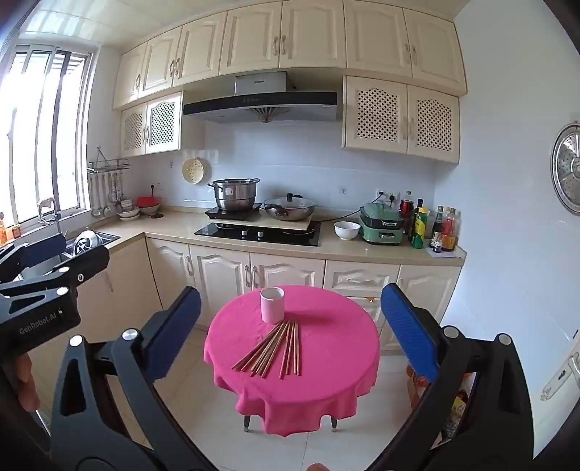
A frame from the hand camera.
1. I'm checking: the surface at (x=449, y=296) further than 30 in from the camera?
Yes
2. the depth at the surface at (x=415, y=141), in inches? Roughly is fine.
43 in
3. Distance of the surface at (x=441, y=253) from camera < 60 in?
Yes
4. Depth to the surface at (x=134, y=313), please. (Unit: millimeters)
1162 mm
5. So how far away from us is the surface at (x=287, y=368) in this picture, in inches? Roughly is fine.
20 in
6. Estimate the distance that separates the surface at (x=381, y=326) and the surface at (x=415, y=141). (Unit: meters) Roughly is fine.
1.12 m
